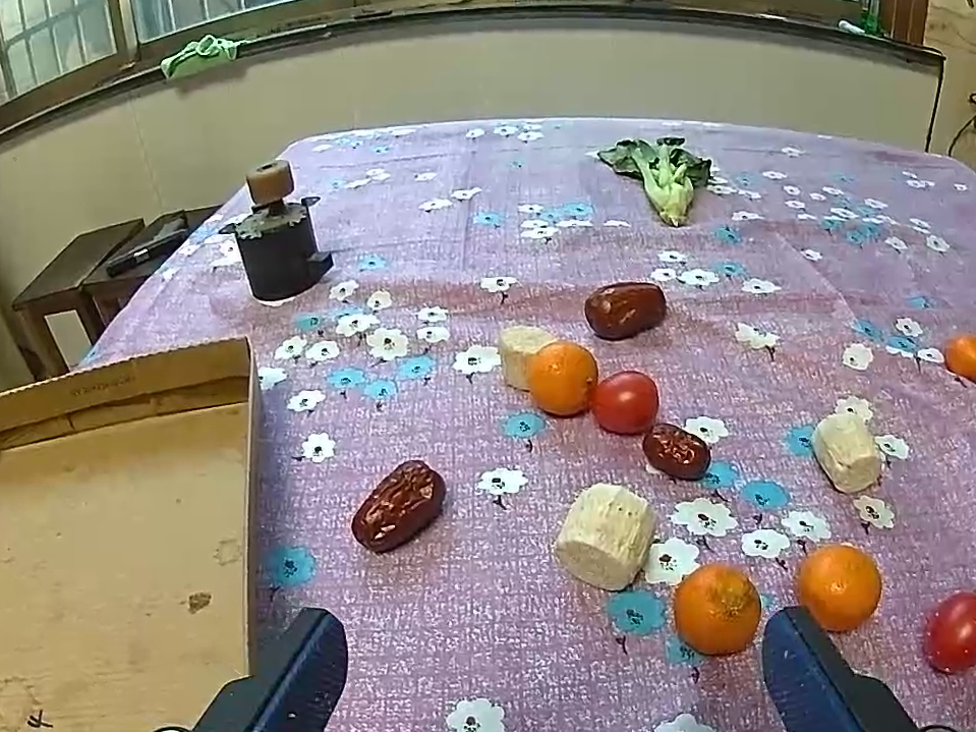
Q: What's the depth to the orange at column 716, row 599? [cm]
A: 20.8 centimetres
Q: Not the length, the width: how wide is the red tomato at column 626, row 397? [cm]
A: 3.1 centimetres
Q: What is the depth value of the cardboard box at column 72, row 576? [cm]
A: 22.7 centimetres
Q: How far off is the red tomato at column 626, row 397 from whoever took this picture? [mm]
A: 293 millimetres
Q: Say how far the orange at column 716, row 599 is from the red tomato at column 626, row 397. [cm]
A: 11.6 centimetres
